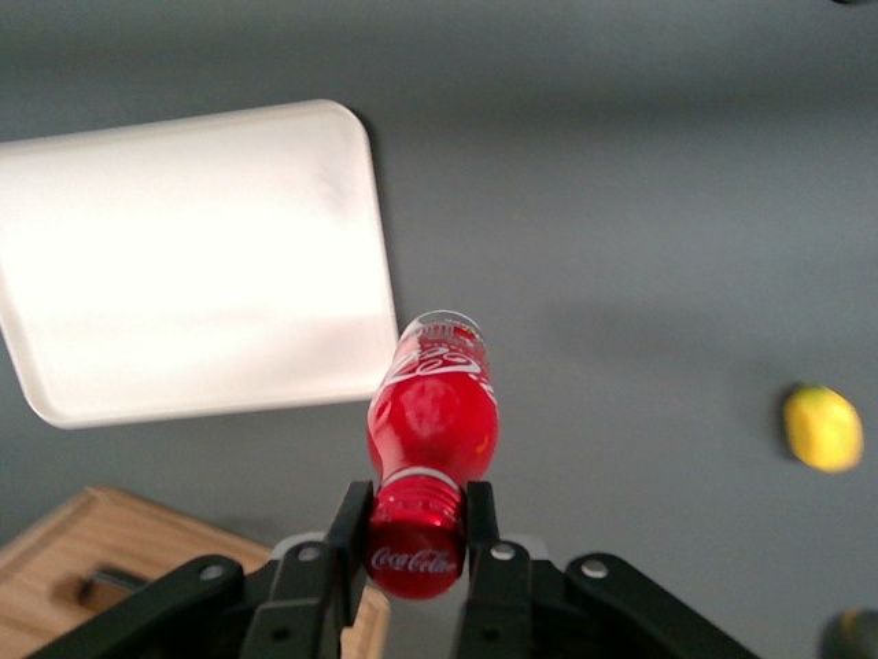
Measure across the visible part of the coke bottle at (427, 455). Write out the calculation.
Real size ≈ 4.2 cm
Edges: (370, 455), (492, 456)
Size in the image = √((492 − 370)² + (456 − 455)²) = 122 px
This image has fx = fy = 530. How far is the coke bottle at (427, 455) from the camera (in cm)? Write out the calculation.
Depth = focal length × real size ÷ size in the image = 530 × 4.2 ÷ 122 = 18.2 cm
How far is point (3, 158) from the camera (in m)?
0.469
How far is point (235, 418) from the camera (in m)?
0.530
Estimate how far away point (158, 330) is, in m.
0.507
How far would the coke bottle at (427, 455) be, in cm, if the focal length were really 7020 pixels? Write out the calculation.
Depth = focal length × real size ÷ size in the image = 7020 × 4.2 ÷ 122 = 241.7 cm
